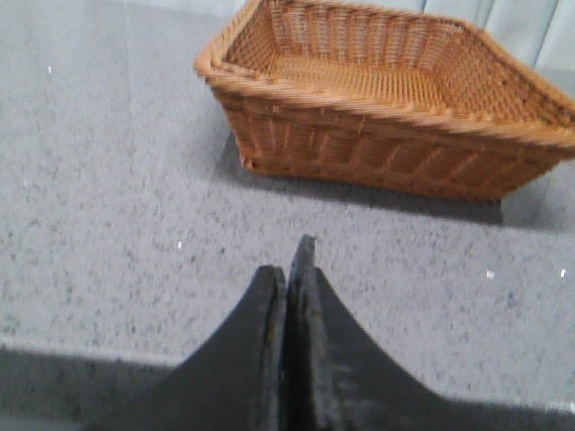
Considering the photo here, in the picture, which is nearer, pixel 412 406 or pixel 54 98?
pixel 412 406

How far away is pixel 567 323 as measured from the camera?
0.767 feet

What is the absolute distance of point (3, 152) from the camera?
0.298 m

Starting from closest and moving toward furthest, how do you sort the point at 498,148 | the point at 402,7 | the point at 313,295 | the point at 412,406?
1. the point at 412,406
2. the point at 313,295
3. the point at 498,148
4. the point at 402,7

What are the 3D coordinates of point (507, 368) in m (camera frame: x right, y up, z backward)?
(0.089, -0.062, -0.205)

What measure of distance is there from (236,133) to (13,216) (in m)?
0.125

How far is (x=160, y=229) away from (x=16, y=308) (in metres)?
0.075

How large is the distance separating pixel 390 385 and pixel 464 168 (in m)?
0.246

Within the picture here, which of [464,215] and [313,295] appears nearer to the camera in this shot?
[313,295]

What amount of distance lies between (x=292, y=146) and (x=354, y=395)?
0.776 ft

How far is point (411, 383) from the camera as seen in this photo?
0.071 meters

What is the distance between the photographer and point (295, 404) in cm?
8.7

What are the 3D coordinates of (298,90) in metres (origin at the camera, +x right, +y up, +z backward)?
(0.006, 0.066, -0.259)

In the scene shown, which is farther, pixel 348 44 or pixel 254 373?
pixel 348 44

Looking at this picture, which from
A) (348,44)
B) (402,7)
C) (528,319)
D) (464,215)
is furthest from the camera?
(402,7)

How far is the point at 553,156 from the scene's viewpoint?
0.899 feet

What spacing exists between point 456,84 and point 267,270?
41.7cm

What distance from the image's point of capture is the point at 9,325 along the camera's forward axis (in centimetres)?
19.1

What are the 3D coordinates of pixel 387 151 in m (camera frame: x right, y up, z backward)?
(0.058, 0.037, -0.286)

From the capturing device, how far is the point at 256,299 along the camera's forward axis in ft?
0.337

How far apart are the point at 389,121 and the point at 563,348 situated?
0.133 m

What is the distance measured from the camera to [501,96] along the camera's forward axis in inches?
15.41

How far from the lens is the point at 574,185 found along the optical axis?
0.372 m
